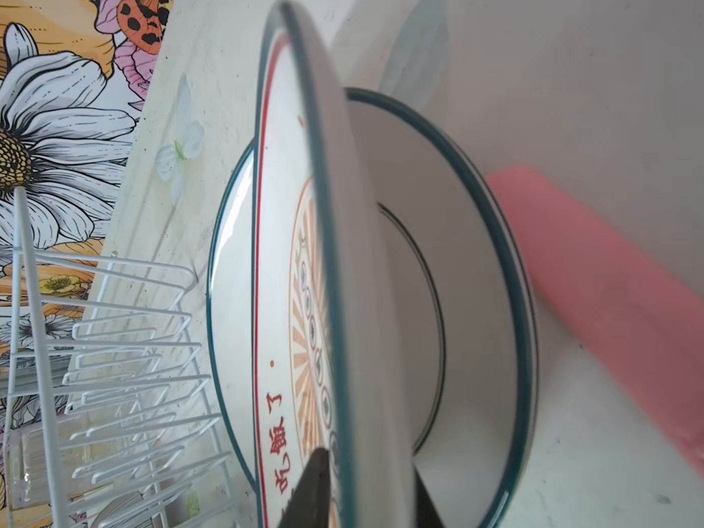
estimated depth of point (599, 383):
104 mm
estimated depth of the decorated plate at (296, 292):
150 mm
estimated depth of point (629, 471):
99 mm
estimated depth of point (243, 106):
249 mm
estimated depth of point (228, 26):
263 mm
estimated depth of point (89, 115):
411 mm
